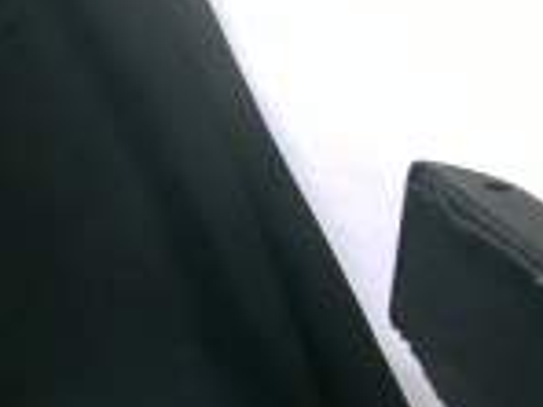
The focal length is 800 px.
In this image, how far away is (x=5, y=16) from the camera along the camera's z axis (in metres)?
0.17

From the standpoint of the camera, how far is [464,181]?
9.8 cm

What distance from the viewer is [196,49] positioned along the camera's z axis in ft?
0.54

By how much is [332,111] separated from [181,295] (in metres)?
0.05

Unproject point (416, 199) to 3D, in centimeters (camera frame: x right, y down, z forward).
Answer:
(1.6, -0.1, 9.8)

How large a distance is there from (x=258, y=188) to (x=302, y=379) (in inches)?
1.41

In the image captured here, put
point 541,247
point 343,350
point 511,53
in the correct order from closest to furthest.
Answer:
point 541,247 → point 343,350 → point 511,53

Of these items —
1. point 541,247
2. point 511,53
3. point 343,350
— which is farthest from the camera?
point 511,53

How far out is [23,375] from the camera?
135 mm

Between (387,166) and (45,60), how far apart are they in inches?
2.83

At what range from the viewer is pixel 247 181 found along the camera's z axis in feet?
0.50

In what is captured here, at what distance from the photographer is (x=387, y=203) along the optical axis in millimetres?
148

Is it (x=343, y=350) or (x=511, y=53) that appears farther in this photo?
(x=511, y=53)

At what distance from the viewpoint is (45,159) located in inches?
6.15

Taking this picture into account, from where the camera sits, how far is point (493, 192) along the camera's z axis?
96mm

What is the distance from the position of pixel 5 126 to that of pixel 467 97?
91 mm

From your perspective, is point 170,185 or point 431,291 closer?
point 431,291

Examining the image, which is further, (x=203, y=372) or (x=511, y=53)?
(x=511, y=53)

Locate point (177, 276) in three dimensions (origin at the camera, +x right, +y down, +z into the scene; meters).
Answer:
(-0.017, 0.013, 0.145)

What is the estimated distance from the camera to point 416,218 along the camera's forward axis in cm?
9.8

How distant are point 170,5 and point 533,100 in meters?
0.07

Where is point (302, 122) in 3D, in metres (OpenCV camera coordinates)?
(0.005, -0.016, 0.158)

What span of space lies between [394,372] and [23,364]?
0.06 m
